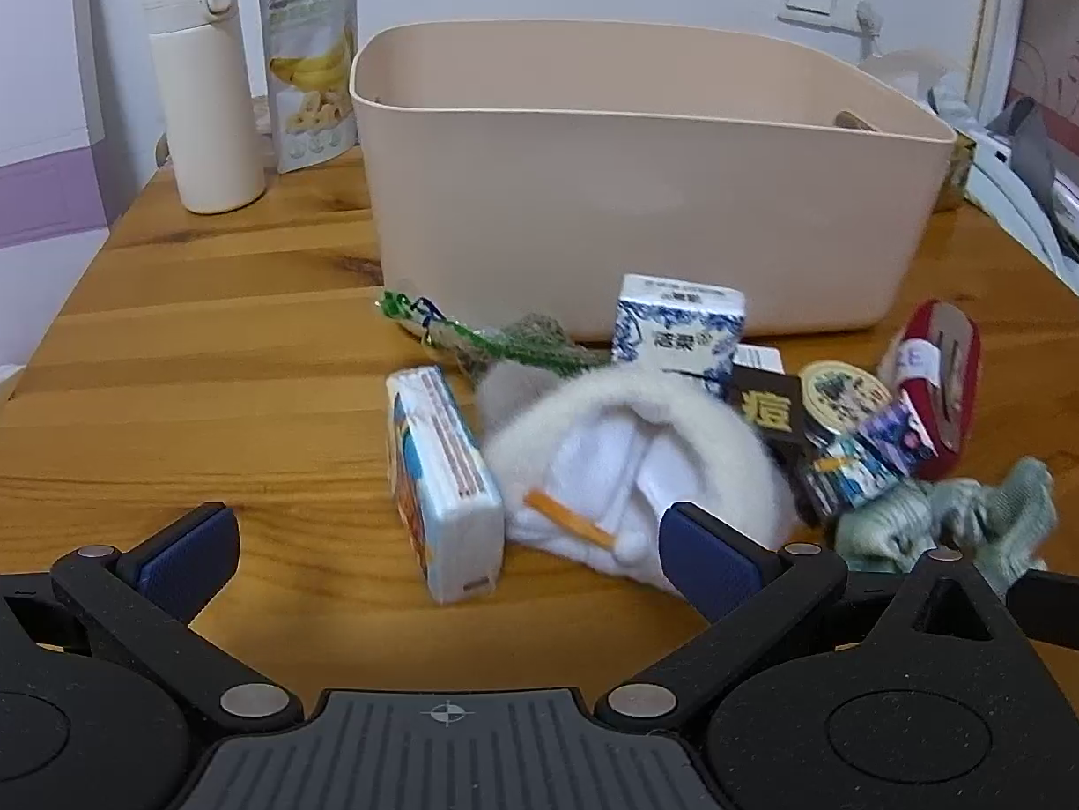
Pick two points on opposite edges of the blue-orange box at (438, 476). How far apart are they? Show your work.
Real size ≈ 8.0 cm
Endpoints: (399, 372), (483, 593)
Size in the image = √((483 - 399)² + (593 - 372)²) = 236 px
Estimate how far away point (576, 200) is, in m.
0.25
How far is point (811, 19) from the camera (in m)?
0.67
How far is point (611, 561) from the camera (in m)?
0.20
